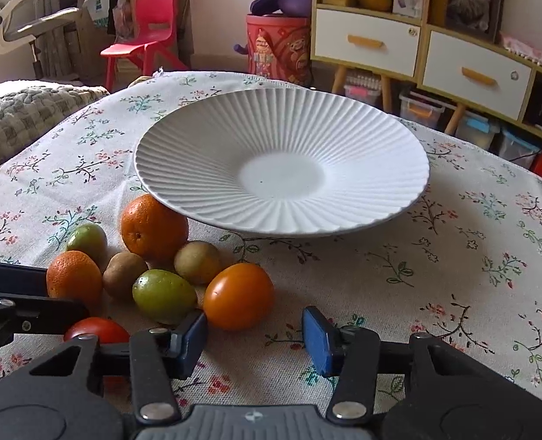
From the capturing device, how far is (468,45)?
769 mm

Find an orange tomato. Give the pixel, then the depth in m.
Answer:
(239, 295), 0.139 m

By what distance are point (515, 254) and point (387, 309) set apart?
138 millimetres

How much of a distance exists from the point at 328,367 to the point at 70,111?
0.479m

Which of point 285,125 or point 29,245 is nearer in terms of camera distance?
point 29,245

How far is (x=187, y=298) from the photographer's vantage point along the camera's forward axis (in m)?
0.140

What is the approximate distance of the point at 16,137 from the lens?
326 mm

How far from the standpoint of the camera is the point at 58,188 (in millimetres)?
239

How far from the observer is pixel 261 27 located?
42.07 inches

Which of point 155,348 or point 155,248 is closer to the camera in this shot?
point 155,348

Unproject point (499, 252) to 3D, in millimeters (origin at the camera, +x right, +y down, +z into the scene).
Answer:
(177, 22, 206)

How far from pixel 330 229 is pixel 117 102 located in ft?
1.137

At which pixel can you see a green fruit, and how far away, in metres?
(164, 295), 0.133 metres

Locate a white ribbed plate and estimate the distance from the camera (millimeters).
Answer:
[378,153], 241 millimeters

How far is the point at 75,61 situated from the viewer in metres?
1.599

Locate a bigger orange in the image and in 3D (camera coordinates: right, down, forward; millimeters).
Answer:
(154, 227), at (-63, 4, 169)

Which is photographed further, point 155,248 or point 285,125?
point 285,125

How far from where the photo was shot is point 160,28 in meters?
1.242

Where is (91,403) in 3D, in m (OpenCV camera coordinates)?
(-0.035, 0.036, 0.049)

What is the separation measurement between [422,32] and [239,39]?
913mm

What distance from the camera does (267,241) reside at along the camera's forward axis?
0.655 ft
